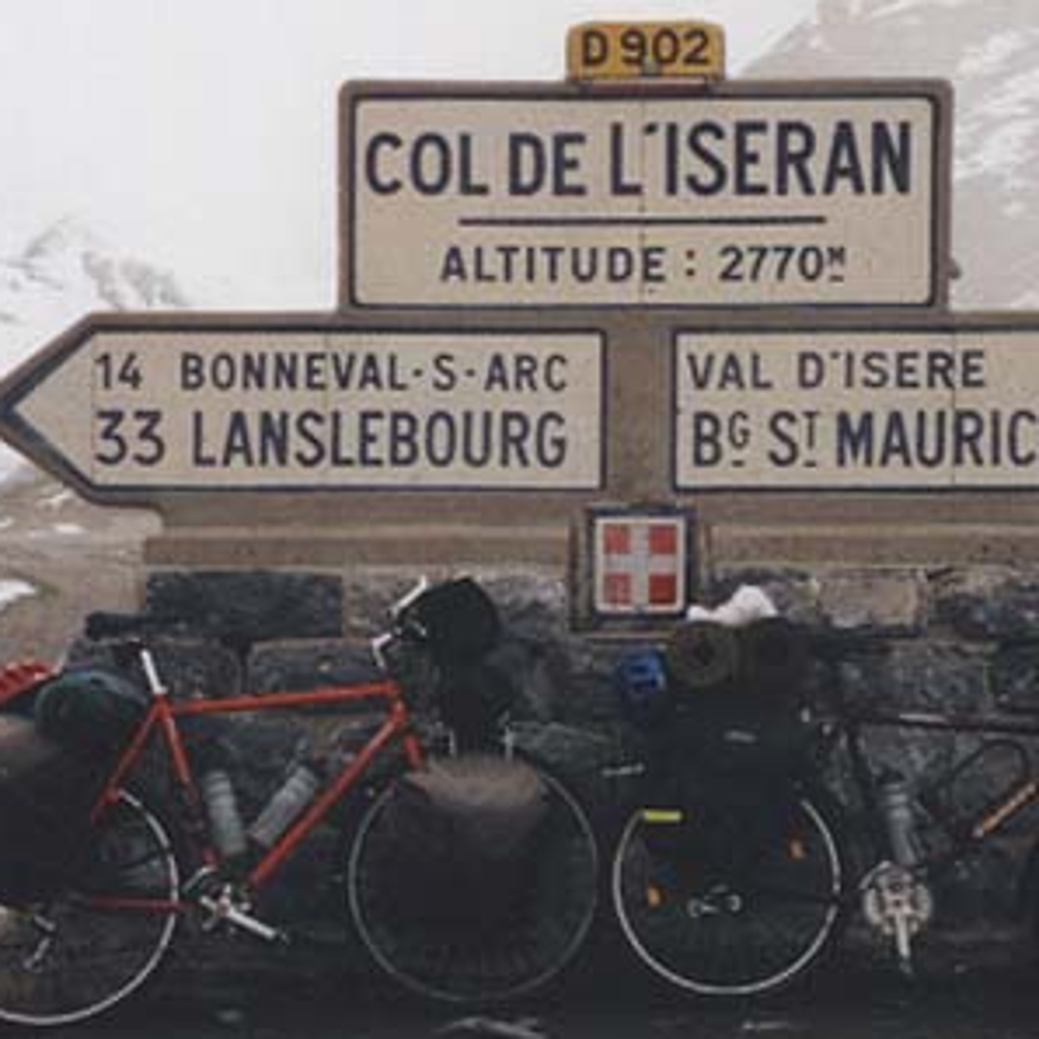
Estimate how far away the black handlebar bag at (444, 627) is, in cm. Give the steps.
Endpoints: (426, 585), (482, 661)
Physical size ≈ 28.3 cm
Size in pixels = √((482 − 426)² + (661 − 585)²) = 94 px
Focal length ≈ 1990 px
Depth = focal length × physical size ÷ size in pixels = 1990 × 28.3 ÷ 94 = 599.1 cm
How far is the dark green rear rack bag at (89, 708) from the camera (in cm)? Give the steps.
Endpoints: (32, 711), (146, 711)
Physical size ≈ 32.2 cm
Size in pixels = 146 − 32 = 114 px
Depth = focal length × physical size ÷ size in pixels = 1990 × 32.2 ÷ 114 = 562.1 cm
